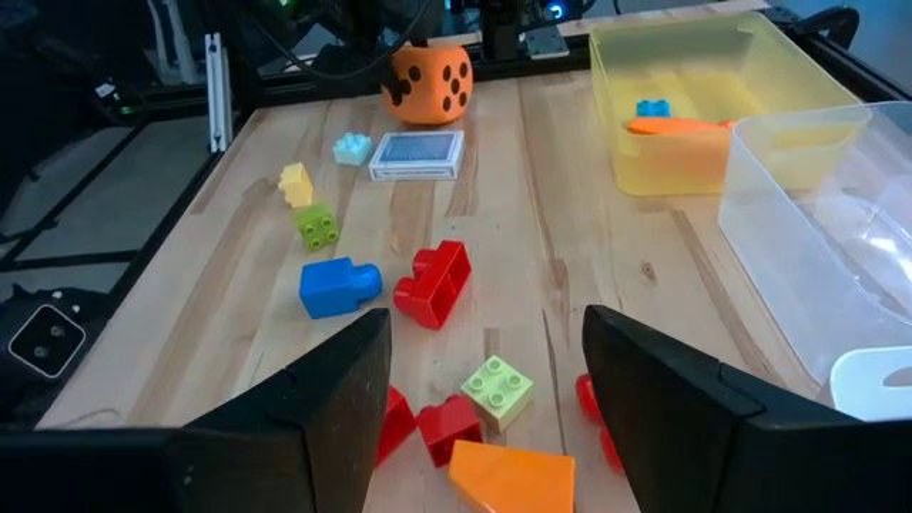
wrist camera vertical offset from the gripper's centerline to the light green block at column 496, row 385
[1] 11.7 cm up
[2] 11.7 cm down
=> [2] 11.7 cm down
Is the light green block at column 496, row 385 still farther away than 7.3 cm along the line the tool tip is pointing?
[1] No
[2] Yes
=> [2] Yes
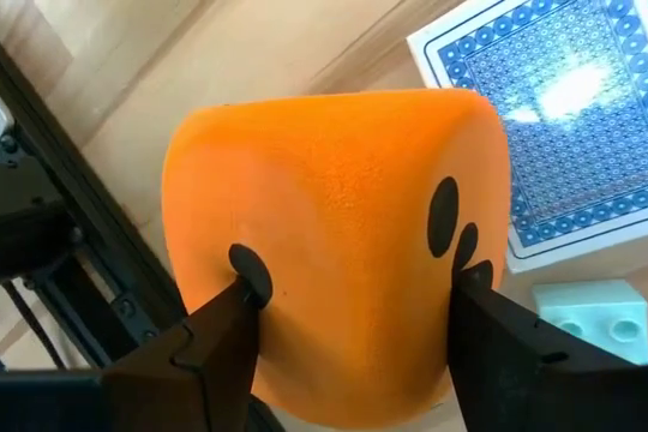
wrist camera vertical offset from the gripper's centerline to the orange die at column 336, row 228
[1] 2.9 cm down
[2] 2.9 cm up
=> [2] 2.9 cm up
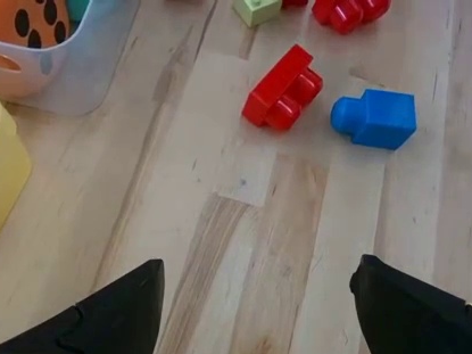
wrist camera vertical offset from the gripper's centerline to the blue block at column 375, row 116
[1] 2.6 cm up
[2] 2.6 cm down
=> [1] 2.6 cm up
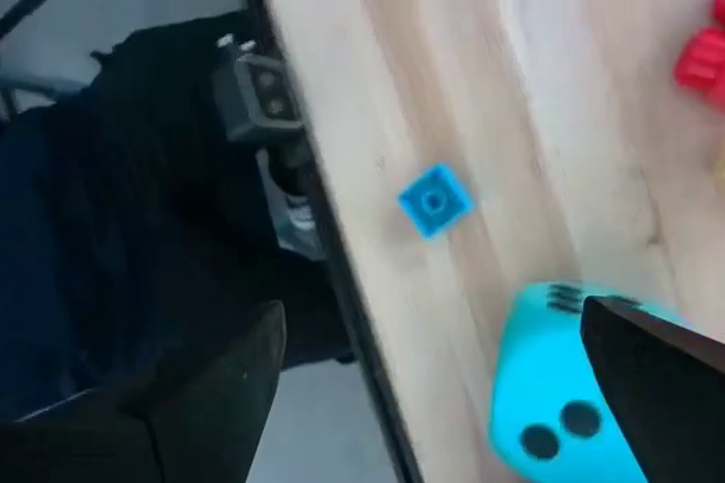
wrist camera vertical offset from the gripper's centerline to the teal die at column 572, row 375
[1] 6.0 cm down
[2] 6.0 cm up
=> [1] 6.0 cm down
